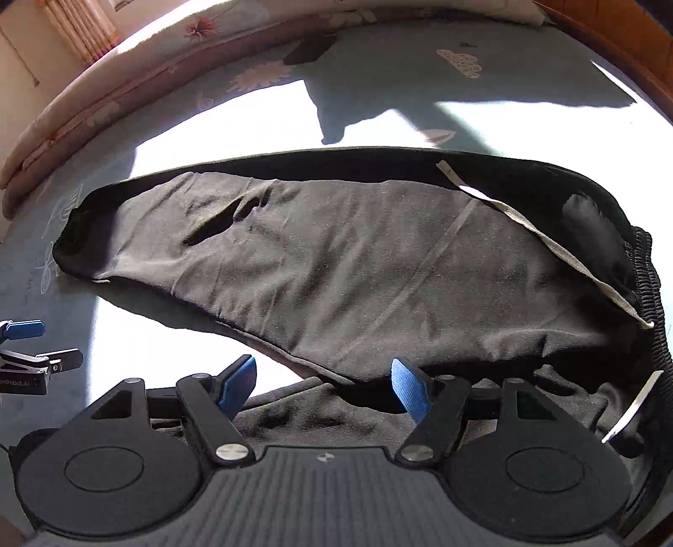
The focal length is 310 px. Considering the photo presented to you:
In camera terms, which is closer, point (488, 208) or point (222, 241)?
point (488, 208)

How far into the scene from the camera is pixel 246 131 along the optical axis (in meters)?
0.434

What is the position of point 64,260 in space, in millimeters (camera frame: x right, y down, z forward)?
(-458, -51, 397)

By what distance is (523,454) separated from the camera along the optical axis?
0.165ft

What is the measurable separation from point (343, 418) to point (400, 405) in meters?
0.046

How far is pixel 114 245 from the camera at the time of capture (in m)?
0.394

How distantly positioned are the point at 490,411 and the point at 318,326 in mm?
205

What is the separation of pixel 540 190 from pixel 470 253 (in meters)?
0.115

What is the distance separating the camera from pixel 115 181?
488 millimetres

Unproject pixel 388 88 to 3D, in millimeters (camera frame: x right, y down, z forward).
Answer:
(91, -313, 413)

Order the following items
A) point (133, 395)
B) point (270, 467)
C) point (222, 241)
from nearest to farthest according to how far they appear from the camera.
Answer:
point (270, 467) → point (133, 395) → point (222, 241)

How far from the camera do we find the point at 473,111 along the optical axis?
0.354 meters

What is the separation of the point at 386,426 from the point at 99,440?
0.212 m

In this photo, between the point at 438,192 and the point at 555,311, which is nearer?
the point at 555,311

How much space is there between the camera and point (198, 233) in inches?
14.07

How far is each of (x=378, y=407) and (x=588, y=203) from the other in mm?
290

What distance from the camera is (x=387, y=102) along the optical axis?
39.5 centimetres

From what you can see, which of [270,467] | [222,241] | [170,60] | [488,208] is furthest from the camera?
[170,60]

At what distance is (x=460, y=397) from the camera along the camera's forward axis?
81mm

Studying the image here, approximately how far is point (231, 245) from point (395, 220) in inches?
7.10

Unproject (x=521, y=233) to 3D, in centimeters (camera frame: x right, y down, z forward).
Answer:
(18.2, -5.4, 25.7)

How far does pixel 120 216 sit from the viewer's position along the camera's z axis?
42.5cm

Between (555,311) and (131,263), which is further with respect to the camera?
(131,263)
